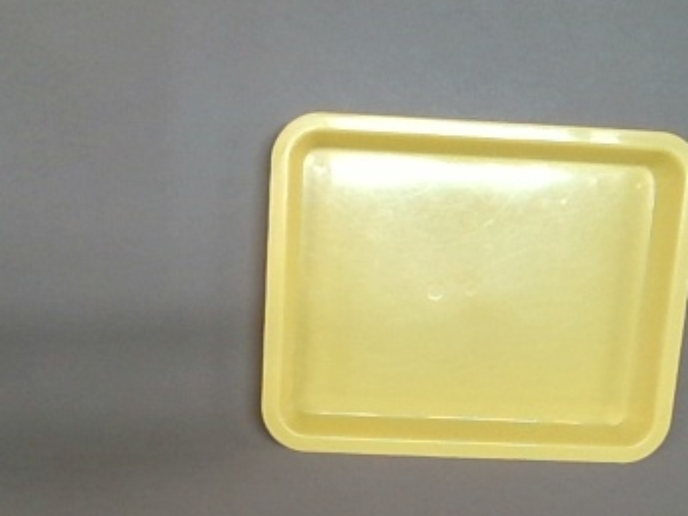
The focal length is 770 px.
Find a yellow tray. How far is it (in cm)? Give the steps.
Pixel: (483, 289)
Endpoints: (266, 279), (686, 302)
Size in pixels = √((686 - 266)² + (302 - 279)²) = 421 px
Actual size ≈ 33.1 cm
Depth = focal length × actual size / size in pixels = 770 × 33.1 / 421 = 60.5 cm
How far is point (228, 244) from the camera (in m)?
0.61
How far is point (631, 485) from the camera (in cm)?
65.8
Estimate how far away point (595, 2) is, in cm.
58.9
